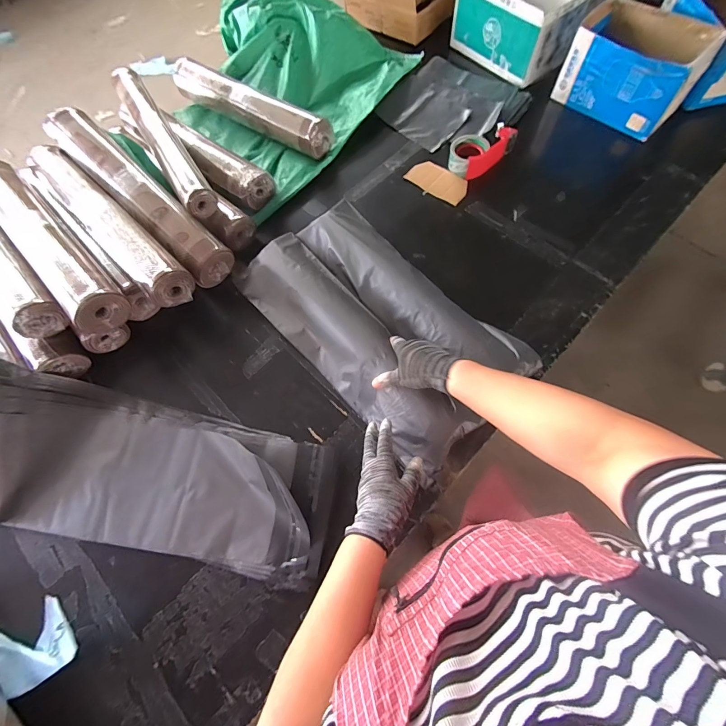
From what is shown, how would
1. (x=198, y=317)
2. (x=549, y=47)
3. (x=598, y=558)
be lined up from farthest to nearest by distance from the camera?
(x=549, y=47), (x=198, y=317), (x=598, y=558)

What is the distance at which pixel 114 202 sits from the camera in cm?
75.3

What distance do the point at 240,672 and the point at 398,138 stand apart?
120.4 centimetres

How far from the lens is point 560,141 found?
1028 millimetres

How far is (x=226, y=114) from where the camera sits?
1.00m

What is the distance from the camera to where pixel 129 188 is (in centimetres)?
75.9

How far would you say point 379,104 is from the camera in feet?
3.23

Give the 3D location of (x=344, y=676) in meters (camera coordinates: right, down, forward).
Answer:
(-0.016, 0.267, 0.299)

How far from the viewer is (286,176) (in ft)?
2.95

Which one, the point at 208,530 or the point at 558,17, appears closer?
the point at 208,530

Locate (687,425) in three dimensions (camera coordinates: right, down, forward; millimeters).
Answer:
(1447, 277, 1563)

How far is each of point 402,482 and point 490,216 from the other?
68.0 centimetres

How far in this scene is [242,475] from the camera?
2.030 ft

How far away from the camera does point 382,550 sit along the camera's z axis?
427 mm

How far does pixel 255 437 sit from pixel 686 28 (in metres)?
1.40

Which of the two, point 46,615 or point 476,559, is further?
point 46,615

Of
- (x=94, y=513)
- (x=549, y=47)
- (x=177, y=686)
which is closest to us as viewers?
(x=177, y=686)

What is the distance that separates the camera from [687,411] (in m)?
1.55

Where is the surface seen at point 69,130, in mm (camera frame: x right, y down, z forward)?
(-665, -526, 792)

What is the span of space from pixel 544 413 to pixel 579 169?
0.97 meters

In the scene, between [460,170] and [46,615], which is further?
[460,170]

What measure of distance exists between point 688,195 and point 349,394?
0.94 meters

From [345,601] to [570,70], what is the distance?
1.29 meters
